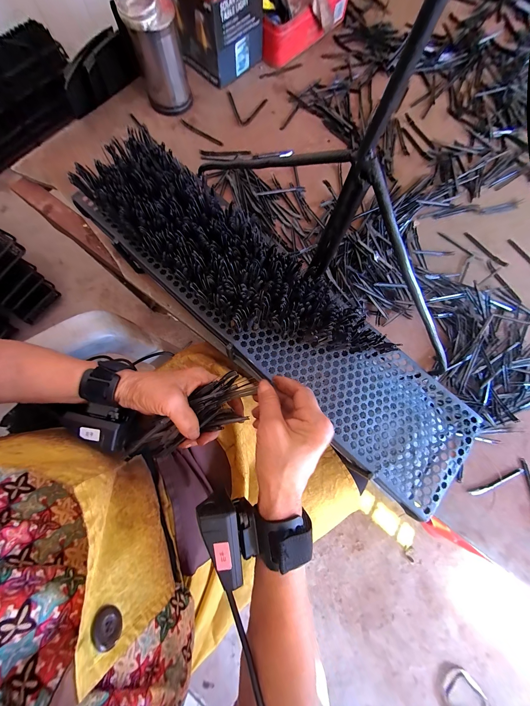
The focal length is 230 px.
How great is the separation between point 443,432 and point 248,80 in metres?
0.754

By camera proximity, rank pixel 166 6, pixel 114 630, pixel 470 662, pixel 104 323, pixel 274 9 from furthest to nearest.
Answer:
1. pixel 470 662
2. pixel 274 9
3. pixel 166 6
4. pixel 104 323
5. pixel 114 630

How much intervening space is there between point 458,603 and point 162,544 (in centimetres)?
112.7

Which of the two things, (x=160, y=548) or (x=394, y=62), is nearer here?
(x=160, y=548)

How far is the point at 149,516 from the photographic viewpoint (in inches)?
9.67

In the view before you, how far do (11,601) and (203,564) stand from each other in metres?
0.198

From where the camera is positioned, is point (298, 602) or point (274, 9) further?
point (274, 9)

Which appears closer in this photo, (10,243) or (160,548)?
(160,548)

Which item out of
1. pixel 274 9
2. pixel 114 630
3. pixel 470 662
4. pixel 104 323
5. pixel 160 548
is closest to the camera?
pixel 114 630

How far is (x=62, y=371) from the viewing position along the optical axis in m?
0.237

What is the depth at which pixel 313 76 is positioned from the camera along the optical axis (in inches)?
19.54

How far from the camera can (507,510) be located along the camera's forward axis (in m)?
0.344

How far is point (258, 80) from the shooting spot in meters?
0.498

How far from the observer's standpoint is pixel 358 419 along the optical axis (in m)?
0.281

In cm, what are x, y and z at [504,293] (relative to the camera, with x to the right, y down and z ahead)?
(43.0, -10.7, 41.6)

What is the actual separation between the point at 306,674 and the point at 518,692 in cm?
130.1

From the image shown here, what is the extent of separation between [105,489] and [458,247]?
2.109 ft

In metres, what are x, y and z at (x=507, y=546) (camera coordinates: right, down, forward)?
(0.353, 0.281, 0.337)

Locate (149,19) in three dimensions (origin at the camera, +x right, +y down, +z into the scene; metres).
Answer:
(-0.170, -0.493, 0.342)

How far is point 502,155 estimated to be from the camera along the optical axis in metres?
0.471

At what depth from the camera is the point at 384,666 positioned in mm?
740

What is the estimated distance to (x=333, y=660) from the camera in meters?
0.733

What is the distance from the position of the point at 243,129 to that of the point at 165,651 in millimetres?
757
